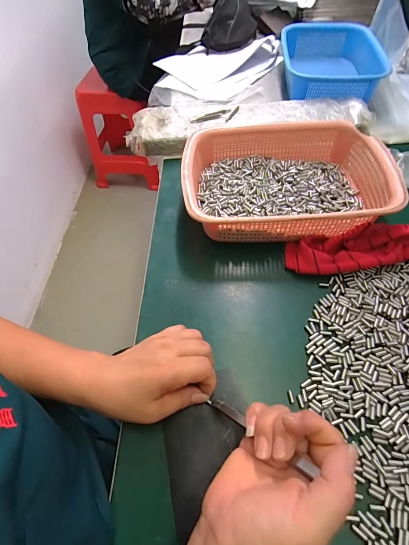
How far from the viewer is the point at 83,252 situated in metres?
1.472

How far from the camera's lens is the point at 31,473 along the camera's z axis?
19.7 centimetres

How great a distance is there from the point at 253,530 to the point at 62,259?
57.95 inches

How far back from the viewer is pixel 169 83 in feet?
2.543

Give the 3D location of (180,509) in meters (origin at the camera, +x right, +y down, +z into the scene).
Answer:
(-0.022, 0.218, 0.270)

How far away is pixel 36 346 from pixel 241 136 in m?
0.432

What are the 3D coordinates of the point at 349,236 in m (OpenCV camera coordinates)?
(0.198, -0.049, 0.402)

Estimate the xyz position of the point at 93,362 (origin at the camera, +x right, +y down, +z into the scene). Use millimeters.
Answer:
(-116, 94, 306)

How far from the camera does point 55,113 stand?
51.93 inches

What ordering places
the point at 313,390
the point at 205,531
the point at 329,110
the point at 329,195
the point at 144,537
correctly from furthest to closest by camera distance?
the point at 329,110
the point at 329,195
the point at 313,390
the point at 144,537
the point at 205,531

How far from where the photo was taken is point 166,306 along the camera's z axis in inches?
15.21

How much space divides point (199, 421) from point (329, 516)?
157 millimetres

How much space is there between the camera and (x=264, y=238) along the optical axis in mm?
423

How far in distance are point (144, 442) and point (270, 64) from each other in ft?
2.898

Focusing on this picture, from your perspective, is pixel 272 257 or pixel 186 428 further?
pixel 272 257

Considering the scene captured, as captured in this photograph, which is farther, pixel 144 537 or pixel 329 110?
pixel 329 110

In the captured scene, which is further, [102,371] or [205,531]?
[102,371]

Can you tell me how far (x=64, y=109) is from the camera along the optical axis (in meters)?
1.306

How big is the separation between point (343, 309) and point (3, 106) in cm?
76.8

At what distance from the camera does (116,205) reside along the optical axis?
159.8 cm

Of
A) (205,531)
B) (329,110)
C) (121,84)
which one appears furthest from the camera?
(121,84)

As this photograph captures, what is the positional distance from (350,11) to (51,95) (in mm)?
1210

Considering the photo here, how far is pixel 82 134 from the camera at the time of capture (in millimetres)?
1409
